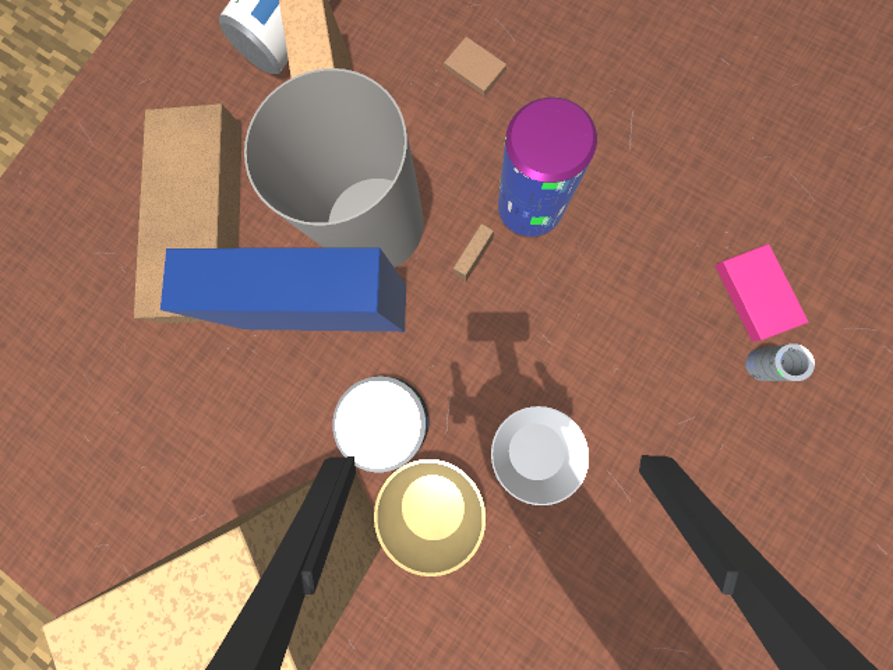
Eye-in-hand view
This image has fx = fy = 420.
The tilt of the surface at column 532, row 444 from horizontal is 0°.
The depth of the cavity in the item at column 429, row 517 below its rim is 0.029 m.
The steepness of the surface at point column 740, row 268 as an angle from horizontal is 0°.
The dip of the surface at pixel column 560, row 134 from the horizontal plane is 0°.
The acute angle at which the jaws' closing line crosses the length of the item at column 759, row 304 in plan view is 69°.
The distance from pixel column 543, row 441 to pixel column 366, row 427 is 0.163 m.
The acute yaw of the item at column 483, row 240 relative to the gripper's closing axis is 58°.
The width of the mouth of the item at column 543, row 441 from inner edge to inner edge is 0.082 m.
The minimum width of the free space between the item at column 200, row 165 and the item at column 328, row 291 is 0.009 m.
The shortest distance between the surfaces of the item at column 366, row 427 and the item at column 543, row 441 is 0.060 m.
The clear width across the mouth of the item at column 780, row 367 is 0.022 m.
